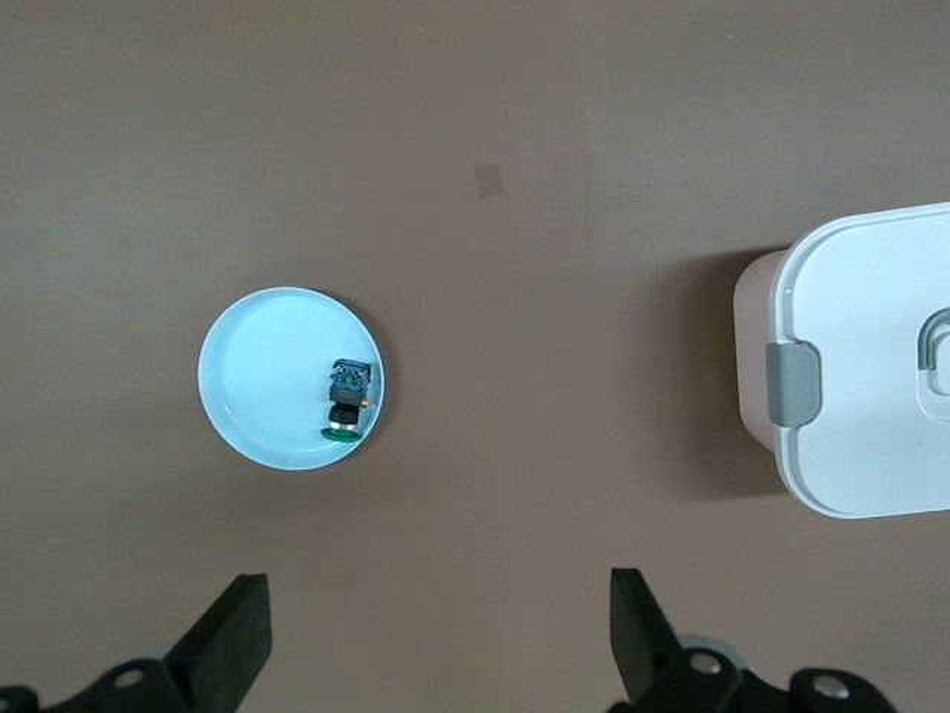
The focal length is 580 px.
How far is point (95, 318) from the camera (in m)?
0.576
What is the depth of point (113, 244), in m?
0.565
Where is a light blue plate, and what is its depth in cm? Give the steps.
Position in the image: (272, 349)
Endpoints: (207, 336), (374, 420)
Size in the image = √((374 - 207)² + (420 - 336)²) = 187 px
True size ≈ 18.4 cm
Distance = focal length · true size / size in the image = 580 · 18.4 / 187 = 57.1 cm
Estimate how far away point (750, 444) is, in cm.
59.7
